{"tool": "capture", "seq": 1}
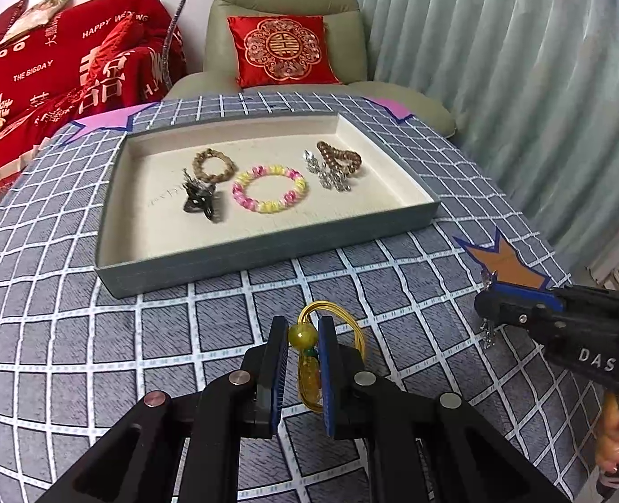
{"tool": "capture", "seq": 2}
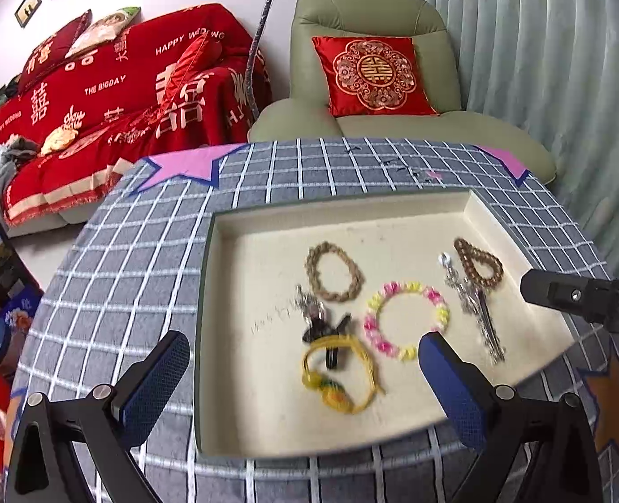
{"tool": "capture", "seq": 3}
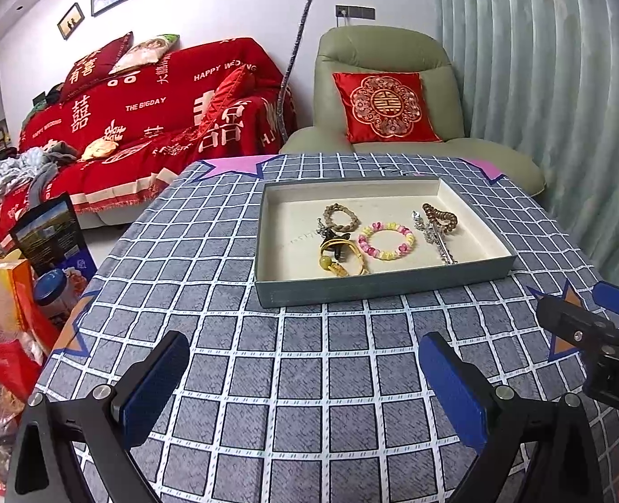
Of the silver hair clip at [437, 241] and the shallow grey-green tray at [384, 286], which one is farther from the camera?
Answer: the silver hair clip
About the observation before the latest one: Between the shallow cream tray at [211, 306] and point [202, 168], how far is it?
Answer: 26.8 cm
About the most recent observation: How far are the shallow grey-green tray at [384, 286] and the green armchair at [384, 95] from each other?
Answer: 106.6 cm
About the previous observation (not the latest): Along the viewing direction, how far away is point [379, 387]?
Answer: 16.6 cm
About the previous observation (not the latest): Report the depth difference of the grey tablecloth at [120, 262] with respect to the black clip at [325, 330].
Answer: 7.3 cm
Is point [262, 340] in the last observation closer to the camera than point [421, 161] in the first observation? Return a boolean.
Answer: true
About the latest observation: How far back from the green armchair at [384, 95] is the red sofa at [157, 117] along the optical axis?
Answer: 34.2 cm
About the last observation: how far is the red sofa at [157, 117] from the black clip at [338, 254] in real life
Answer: 164.1 cm
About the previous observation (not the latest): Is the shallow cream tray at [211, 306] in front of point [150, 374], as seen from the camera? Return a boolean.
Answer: false
